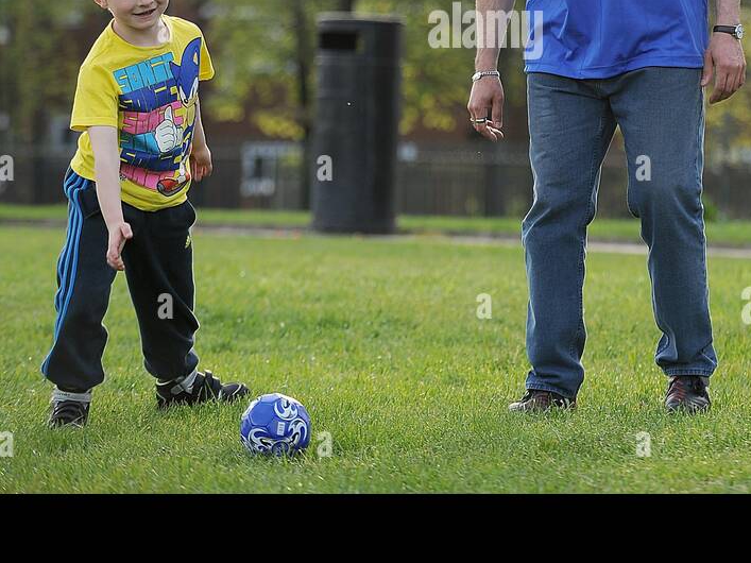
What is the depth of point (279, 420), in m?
4.551
